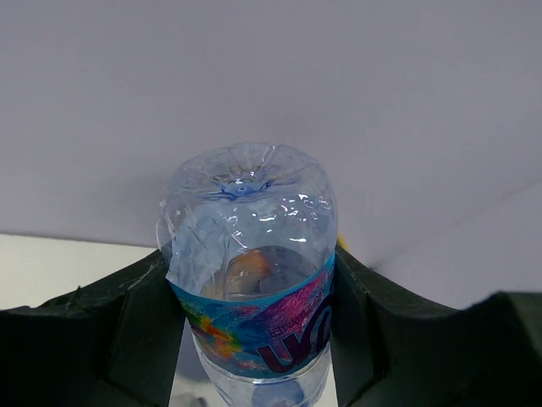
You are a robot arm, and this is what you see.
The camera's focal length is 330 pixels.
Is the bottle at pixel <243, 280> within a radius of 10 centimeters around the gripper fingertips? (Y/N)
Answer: Y.
